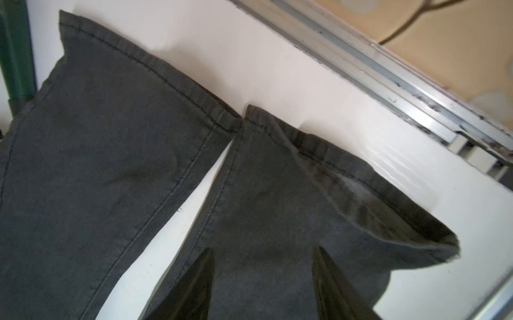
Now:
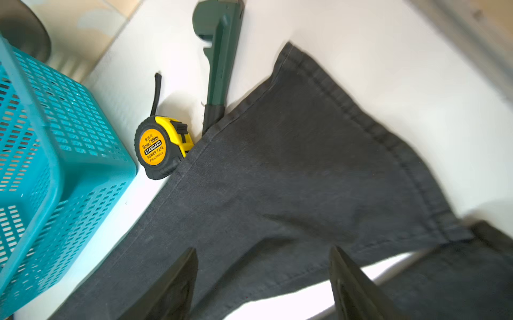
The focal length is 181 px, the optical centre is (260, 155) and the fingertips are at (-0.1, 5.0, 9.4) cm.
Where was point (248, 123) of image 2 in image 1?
[55, 101]
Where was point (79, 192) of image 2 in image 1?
out of view
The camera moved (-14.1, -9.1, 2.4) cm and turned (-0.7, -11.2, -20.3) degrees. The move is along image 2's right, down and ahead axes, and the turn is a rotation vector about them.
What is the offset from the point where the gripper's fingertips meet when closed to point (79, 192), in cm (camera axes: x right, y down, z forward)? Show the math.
In image 1: out of view, so can't triangulate
Estimated depth ≈ 19.5 cm
Right of the camera ≈ -19.7 cm
Down from the camera ≈ 3.7 cm
From the fingertips = (right, down, depth) - fingertips = (-19.7, 3.7, 19.5) - (-0.1, 5.0, 9.4) = (-19.6, -1.3, 10.1) cm
Would the fingertips close on that exact spot? no
